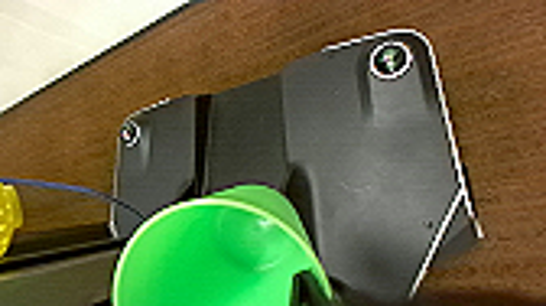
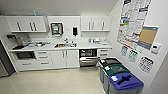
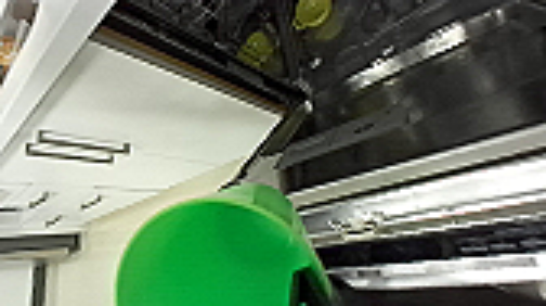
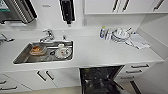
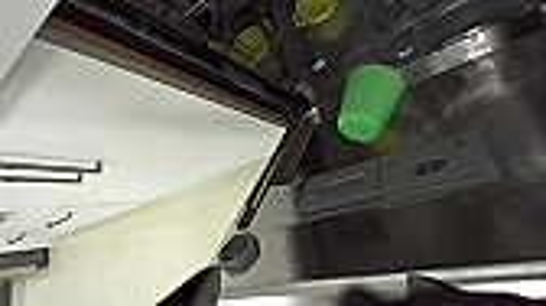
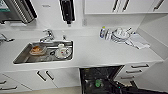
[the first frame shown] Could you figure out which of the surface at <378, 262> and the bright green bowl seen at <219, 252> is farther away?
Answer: the surface at <378, 262>
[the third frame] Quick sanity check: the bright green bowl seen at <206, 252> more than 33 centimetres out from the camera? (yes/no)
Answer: no
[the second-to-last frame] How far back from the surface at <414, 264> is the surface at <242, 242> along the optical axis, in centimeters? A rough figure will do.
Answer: 14 centimetres
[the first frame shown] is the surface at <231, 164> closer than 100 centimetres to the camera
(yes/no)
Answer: yes
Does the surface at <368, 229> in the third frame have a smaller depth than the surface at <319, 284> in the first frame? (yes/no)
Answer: no
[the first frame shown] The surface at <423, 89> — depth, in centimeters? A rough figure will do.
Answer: 40 centimetres
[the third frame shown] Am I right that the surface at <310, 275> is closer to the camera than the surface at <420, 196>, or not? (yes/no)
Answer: yes
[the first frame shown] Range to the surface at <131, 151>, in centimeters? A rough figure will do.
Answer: 65 centimetres
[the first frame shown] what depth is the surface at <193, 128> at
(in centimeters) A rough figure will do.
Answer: 58 centimetres
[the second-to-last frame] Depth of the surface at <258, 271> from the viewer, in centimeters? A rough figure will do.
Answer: 32 centimetres
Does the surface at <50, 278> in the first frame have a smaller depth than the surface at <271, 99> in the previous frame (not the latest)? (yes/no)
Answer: yes
